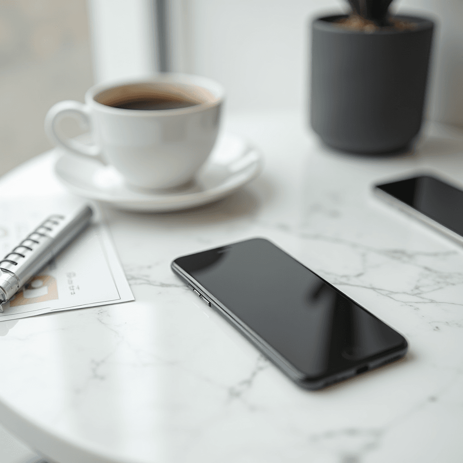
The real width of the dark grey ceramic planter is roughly 4.6 inches.
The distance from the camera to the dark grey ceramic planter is 25.5 inches.
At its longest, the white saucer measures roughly 5.9 inches.
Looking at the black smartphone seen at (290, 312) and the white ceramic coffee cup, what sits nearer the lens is the black smartphone.
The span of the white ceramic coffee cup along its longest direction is 4.9 inches.
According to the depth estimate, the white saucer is 23.4 inches from the camera.
